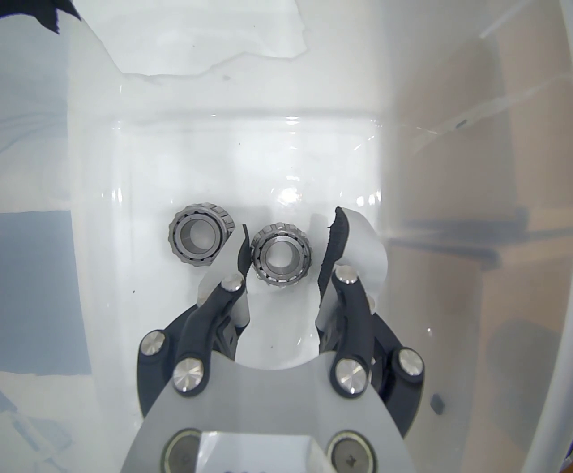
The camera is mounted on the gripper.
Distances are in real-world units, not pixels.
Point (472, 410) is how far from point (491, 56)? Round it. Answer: 13 centimeters
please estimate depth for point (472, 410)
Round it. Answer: 8 centimeters
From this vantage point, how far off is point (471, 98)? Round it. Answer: 7 centimeters
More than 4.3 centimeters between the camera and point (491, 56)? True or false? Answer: True
